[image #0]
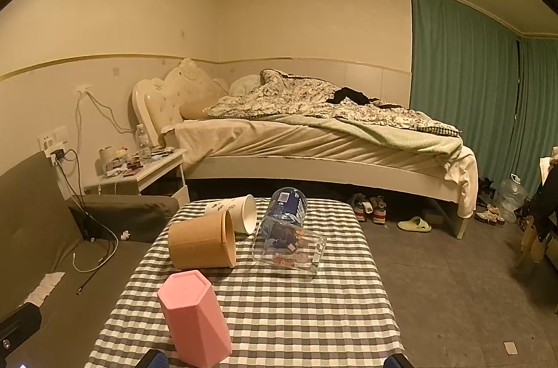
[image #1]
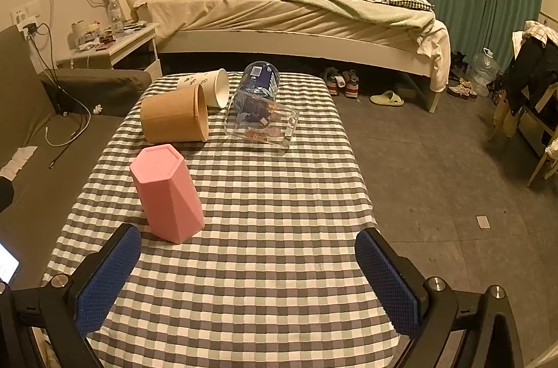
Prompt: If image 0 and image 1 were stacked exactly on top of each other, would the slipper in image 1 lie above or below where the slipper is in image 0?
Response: above

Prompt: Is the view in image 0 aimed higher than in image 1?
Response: yes

